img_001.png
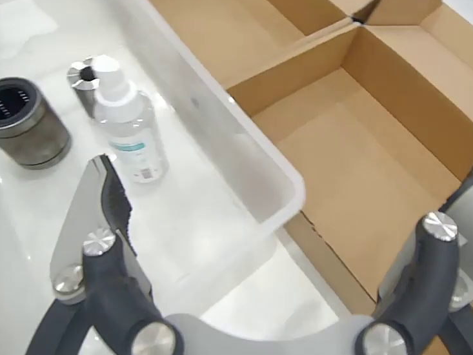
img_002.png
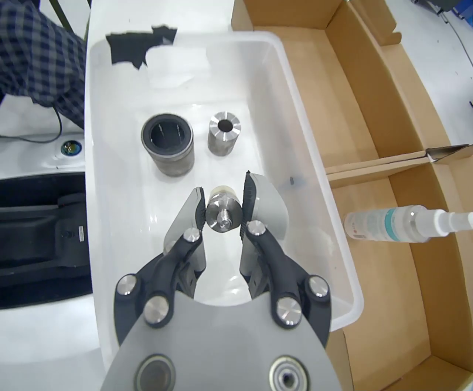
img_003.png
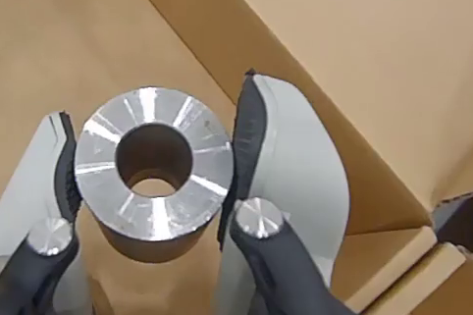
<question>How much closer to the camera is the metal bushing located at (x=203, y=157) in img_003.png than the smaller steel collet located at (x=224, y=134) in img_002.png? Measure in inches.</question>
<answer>3.6 inches</answer>
